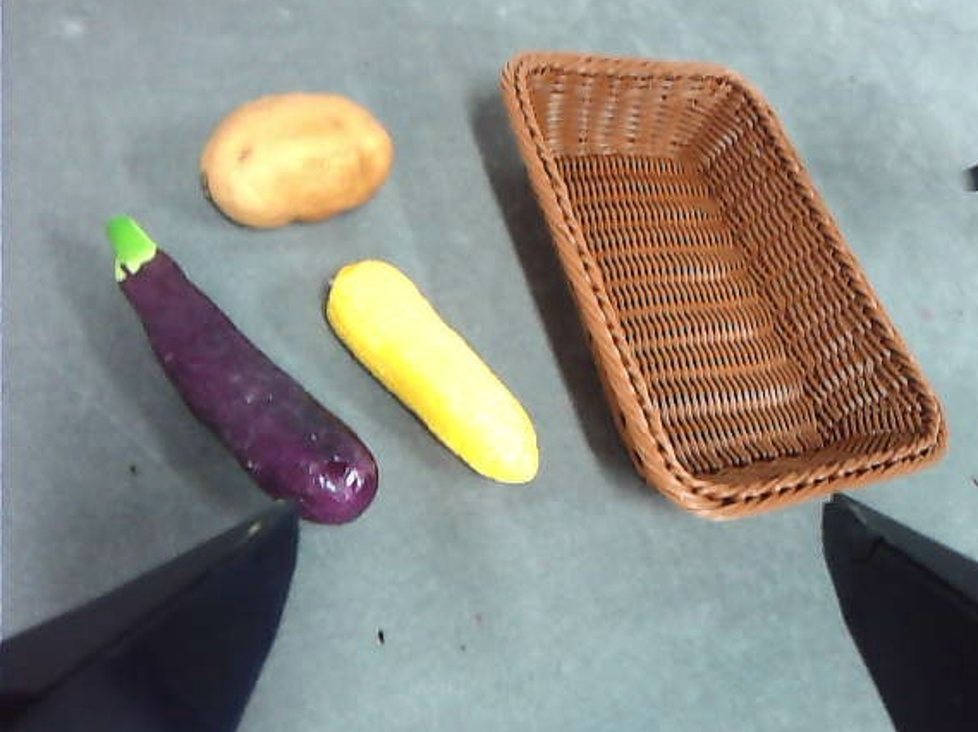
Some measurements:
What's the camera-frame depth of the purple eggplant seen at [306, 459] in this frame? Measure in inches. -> ~12.4 inches
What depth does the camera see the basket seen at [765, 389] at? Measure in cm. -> ~46.8 centimetres
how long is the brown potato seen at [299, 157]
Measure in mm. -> ~92 millimetres
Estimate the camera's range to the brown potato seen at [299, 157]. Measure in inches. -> ~14.9 inches
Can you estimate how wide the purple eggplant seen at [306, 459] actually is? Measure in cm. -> ~3.7 centimetres
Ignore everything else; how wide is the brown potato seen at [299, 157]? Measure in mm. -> ~61 millimetres
